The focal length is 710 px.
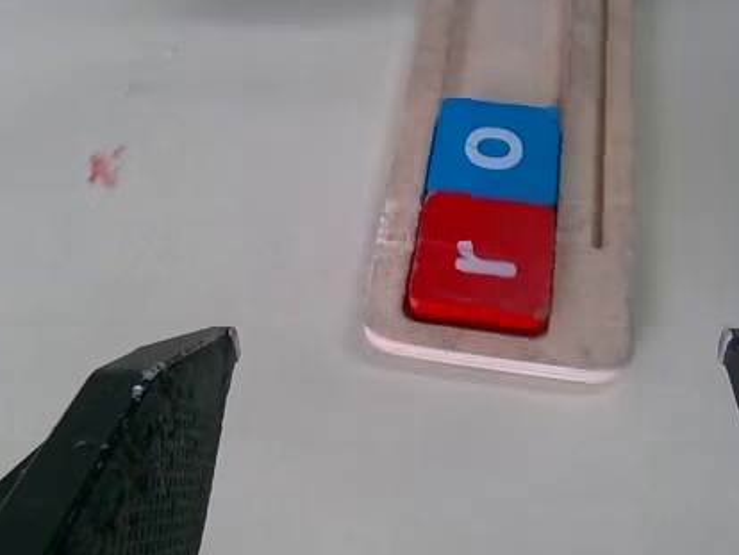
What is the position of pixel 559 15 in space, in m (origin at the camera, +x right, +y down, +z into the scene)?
(0.055, -0.076, 0.202)

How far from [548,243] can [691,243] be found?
4.0cm

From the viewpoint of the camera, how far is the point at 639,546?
0.13 metres

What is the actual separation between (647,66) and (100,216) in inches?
5.94

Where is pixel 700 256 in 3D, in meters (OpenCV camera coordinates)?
(0.080, -0.005, 0.165)

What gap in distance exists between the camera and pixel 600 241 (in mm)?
162

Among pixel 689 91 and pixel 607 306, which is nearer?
pixel 607 306

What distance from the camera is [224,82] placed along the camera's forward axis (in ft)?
0.63

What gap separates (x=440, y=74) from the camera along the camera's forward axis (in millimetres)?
188

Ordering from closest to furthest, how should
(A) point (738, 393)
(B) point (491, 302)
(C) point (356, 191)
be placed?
1. (A) point (738, 393)
2. (B) point (491, 302)
3. (C) point (356, 191)

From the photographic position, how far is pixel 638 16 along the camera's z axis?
207 mm

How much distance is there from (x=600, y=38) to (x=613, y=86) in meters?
0.02

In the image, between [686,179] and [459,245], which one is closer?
[459,245]

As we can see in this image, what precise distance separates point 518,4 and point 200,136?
0.324 ft

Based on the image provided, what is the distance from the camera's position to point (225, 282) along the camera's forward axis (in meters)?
0.16

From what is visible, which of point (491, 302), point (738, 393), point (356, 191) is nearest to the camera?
point (738, 393)

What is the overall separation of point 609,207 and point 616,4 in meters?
0.07

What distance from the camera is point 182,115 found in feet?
0.61

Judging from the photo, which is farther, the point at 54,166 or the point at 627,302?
the point at 54,166

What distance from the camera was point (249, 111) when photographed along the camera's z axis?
0.19 m

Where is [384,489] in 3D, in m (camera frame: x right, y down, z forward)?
(0.003, 0.042, 0.137)

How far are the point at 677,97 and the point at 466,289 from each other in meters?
0.09

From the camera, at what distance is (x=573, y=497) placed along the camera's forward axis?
0.14 metres
